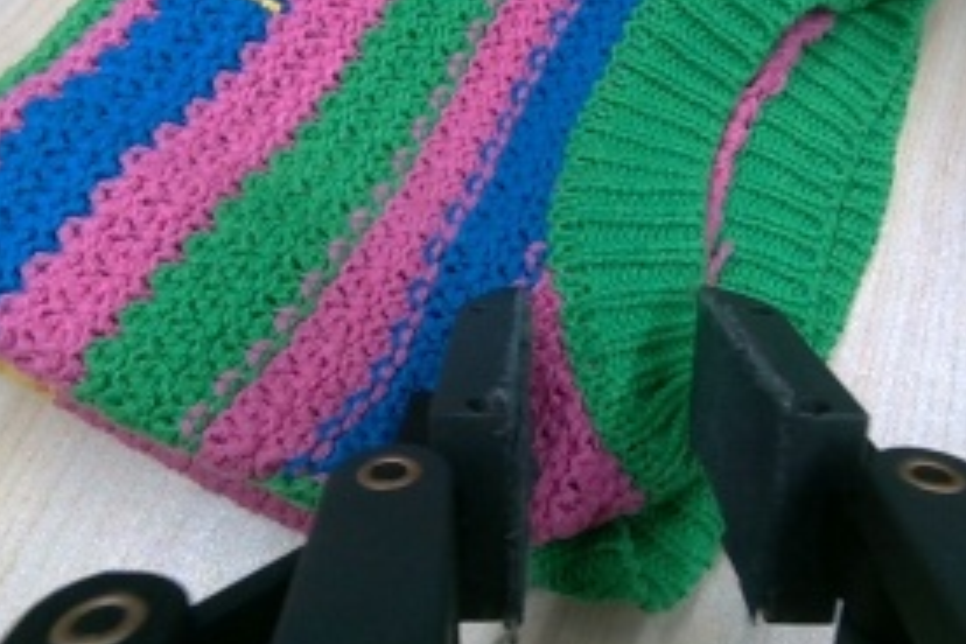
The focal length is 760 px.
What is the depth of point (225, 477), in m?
0.106
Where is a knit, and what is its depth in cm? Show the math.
Pixel: (327, 201)
Endpoints: (17, 64), (859, 277)
Span in the image = sqrt((859 - 17)**2 + (277 - 64)**2) = 869 px
True span ~ 13.5 cm
Depth = focal length * true span / span in the image = 760 * 13.5 / 869 = 11.8 cm
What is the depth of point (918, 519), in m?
0.060
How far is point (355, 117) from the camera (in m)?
0.119
